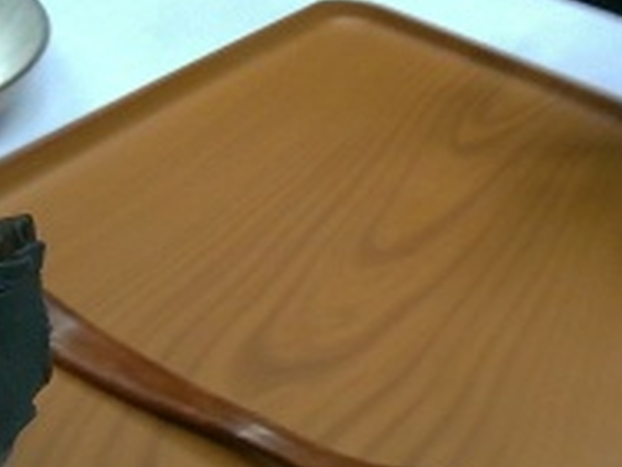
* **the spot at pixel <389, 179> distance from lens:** 31 centimeters.
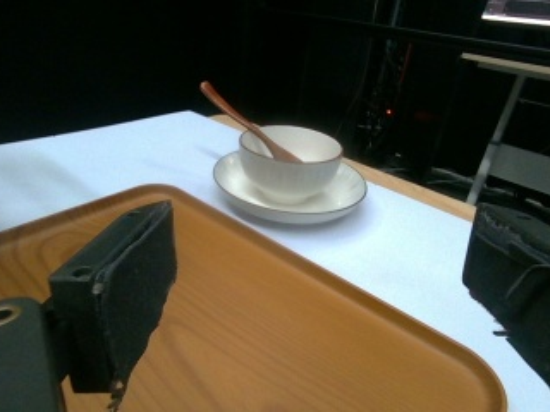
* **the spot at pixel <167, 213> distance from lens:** 9 centimeters.
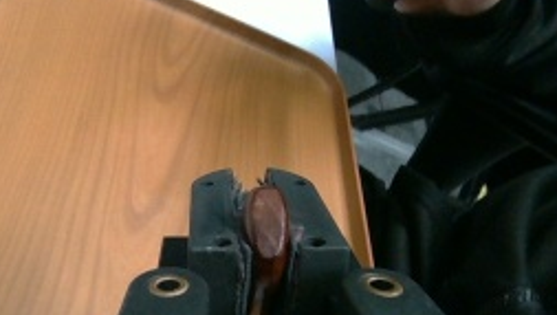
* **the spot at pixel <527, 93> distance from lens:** 43 centimeters.
